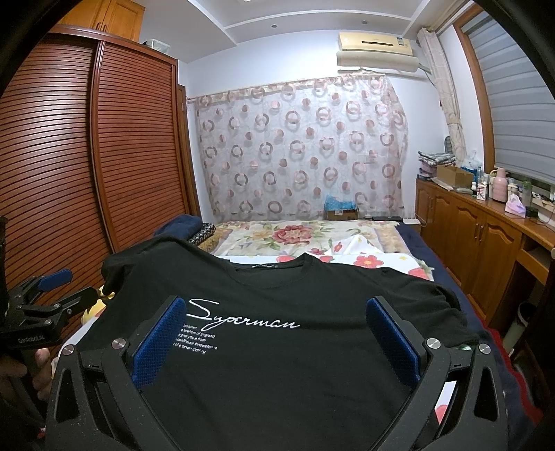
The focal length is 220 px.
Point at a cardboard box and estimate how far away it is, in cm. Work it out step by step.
Pixel: (340, 215)
Endpoints: (324, 215), (358, 214)
Apparent size = sqrt((358 - 324)^2 + (215 - 214)^2) = 34 px
Real size: about 31.7 cm
Depth = focal length * real size / apparent size = 220 * 31.7 / 34 = 205.1 cm
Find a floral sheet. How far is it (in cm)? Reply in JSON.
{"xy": [251, 238], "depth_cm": 133.5}
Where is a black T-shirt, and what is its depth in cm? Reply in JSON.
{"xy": [276, 360], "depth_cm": 24.3}
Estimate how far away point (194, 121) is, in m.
2.06
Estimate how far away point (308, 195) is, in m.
2.14
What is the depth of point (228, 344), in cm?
27.6
